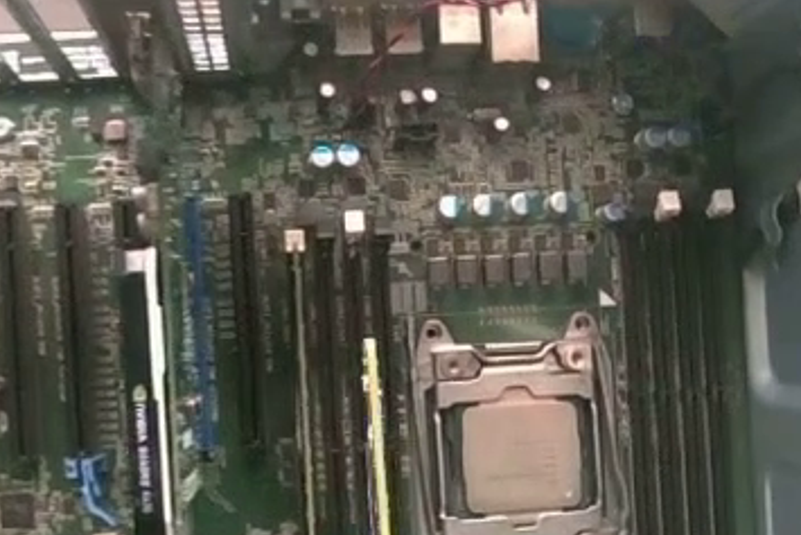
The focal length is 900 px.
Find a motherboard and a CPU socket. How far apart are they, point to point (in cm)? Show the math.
Motherboard: pixel (296, 344), depth ≈ 32.5 cm
CPU socket: pixel (508, 421), depth ≈ 32.5 cm
Difference in the image plane ≈ 8.2 cm
Depth difference = 32.5 - 32.5 = 0.0 cm
Distance = sqrt(difference in the image plane^2 + depth difference^2) = sqrt(8.2^2 + 0.0^2) = 8.2 cm
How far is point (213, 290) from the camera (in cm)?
32.6
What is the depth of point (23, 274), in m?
0.317
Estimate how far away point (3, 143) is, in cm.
32.1
